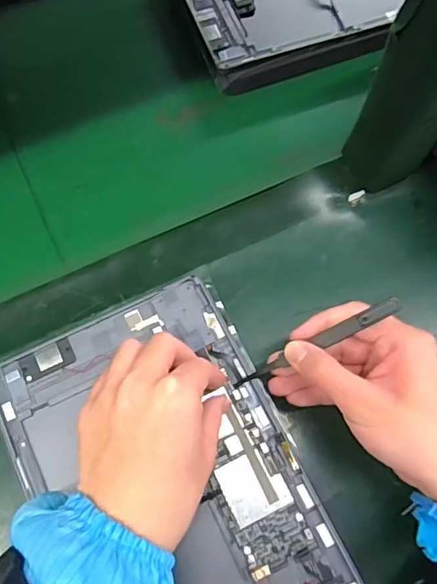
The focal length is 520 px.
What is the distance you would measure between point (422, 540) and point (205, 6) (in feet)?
1.518

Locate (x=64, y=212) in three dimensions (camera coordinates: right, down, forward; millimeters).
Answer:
(-131, -68, 433)

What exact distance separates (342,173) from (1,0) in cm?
51.6

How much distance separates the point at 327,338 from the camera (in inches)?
13.20

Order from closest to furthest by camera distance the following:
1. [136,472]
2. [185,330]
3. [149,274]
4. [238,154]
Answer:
[136,472] → [185,330] → [149,274] → [238,154]

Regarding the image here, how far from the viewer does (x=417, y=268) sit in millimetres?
427

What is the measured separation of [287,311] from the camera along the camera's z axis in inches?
16.12

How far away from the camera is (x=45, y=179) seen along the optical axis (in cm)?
44.3

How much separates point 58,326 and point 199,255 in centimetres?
12.2

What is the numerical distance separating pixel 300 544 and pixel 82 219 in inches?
11.48

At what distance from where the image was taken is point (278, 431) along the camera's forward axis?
351 mm

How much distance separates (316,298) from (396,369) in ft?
0.362

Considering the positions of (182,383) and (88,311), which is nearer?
(182,383)

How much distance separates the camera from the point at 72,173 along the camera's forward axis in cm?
44.9

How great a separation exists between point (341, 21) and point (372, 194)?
176 millimetres

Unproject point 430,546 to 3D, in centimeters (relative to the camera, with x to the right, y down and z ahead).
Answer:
(11.6, 14.0, 30.1)

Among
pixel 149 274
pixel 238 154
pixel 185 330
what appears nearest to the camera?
pixel 185 330

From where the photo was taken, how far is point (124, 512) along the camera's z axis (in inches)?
9.79

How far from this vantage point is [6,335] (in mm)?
381

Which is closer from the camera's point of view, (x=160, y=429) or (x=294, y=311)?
(x=160, y=429)

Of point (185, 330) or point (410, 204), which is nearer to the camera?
point (185, 330)

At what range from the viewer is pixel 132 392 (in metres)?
0.274

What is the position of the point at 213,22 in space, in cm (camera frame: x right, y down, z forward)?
(-0.6, -24.7, 47.8)
